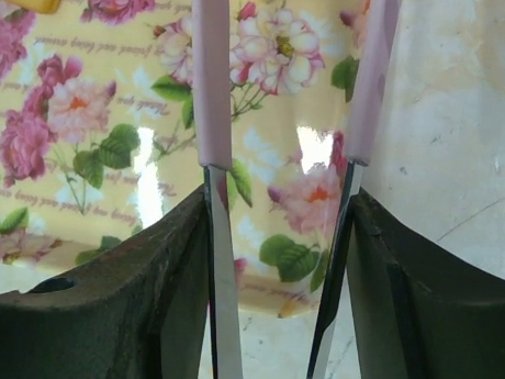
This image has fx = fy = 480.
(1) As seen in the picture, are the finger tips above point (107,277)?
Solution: Yes.
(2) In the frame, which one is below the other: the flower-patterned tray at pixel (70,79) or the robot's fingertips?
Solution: The robot's fingertips.
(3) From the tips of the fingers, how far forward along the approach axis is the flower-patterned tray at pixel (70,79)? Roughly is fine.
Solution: ~3 inches.
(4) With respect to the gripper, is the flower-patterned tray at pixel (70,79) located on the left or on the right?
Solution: Left.
